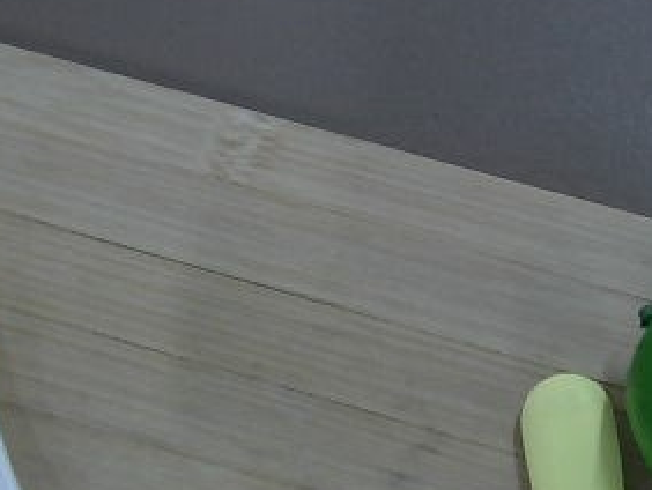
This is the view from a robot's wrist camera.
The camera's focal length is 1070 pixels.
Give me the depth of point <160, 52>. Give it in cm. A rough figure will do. 30 cm
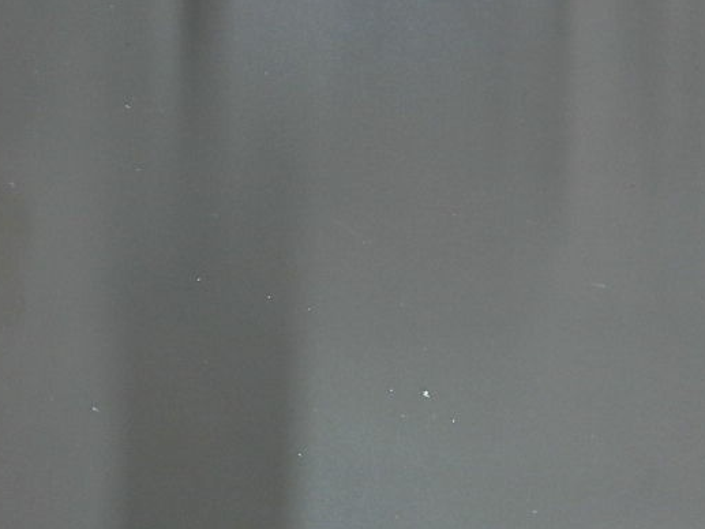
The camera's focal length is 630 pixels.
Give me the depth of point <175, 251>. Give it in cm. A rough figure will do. 34 cm
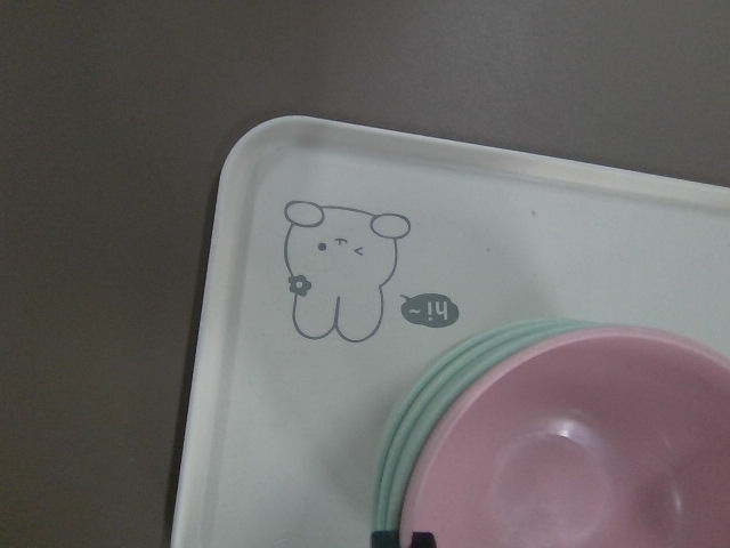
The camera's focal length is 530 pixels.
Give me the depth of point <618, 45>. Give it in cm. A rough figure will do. 28 cm
